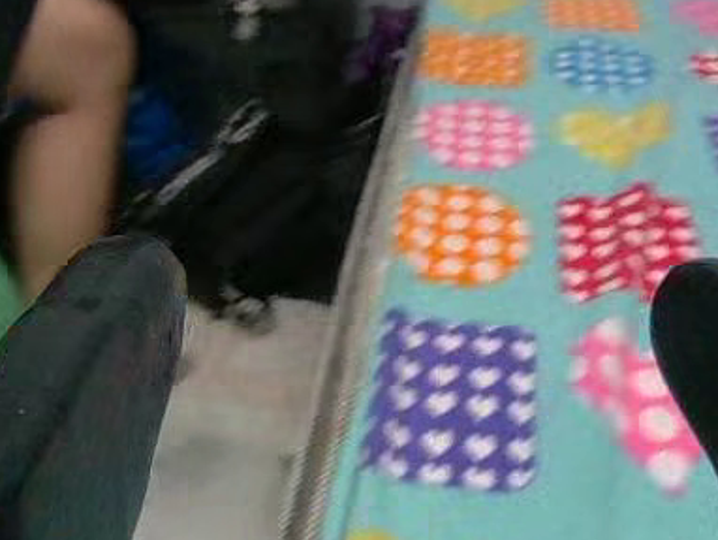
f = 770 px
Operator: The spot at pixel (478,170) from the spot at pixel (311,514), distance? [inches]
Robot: 15.5 in
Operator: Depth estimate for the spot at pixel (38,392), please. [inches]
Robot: 2.6 in
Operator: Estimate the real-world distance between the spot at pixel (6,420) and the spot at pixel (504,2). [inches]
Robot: 42.9 in
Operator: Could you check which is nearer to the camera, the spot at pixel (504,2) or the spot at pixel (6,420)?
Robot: the spot at pixel (6,420)
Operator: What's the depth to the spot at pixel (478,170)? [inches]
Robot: 29.3 in
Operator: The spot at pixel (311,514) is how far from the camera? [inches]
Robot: 18.8 in
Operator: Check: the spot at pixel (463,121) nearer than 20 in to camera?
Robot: nope
